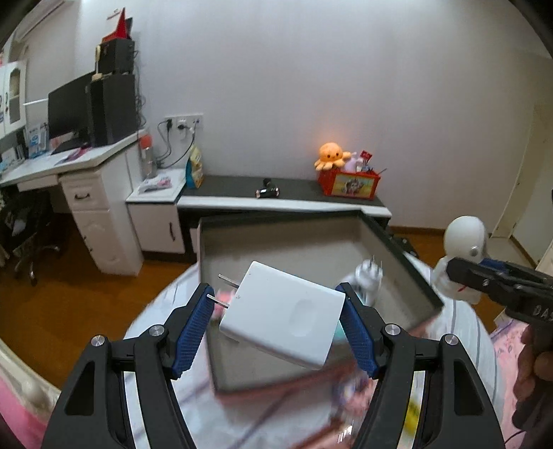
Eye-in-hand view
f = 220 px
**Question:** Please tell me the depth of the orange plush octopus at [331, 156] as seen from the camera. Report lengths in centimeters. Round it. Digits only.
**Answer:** 115

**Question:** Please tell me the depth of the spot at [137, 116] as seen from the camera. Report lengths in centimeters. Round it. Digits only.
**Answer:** 100

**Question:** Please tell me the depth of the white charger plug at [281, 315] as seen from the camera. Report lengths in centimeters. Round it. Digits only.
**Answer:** 9

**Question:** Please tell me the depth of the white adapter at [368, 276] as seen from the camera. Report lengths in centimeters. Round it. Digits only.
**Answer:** 24

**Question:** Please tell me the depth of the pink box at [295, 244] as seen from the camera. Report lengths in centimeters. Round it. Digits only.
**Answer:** 36

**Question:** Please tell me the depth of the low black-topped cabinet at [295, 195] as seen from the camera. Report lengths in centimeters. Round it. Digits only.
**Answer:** 120

